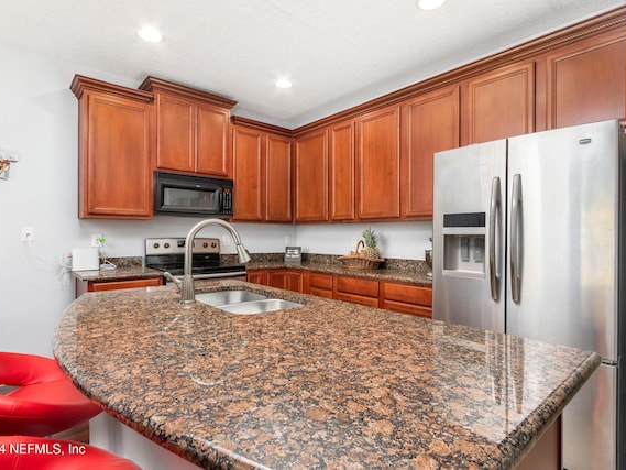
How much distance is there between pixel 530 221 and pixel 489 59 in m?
1.32

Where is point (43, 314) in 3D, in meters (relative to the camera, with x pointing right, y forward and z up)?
(-2.27, 2.96, -0.67)

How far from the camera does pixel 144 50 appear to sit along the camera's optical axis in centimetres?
275

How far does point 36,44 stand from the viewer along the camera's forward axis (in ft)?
9.05

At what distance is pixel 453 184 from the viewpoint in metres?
2.27

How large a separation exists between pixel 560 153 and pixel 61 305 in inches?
150

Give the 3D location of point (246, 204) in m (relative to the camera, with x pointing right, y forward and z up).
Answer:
(-0.73, 3.86, 0.34)

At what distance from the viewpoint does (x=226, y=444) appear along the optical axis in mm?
473

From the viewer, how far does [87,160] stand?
2.86 meters

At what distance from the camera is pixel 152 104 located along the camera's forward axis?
3.15 metres

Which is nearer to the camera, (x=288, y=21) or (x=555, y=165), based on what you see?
(x=555, y=165)

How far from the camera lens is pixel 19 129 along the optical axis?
2860 mm

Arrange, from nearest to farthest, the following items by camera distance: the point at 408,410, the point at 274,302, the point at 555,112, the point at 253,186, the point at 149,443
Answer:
the point at 408,410, the point at 149,443, the point at 274,302, the point at 555,112, the point at 253,186

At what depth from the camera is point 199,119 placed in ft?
11.2

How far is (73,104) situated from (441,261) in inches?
132

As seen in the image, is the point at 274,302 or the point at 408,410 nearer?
the point at 408,410

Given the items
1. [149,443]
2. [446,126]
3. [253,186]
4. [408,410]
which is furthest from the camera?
[253,186]

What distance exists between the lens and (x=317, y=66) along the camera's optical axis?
3.01 meters

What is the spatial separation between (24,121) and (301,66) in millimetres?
2327

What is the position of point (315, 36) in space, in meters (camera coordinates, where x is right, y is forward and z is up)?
(0.02, 2.55, 1.45)

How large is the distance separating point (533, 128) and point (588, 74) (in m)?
0.39

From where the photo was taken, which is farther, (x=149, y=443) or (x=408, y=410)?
(x=149, y=443)

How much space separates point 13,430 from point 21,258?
2.54 meters
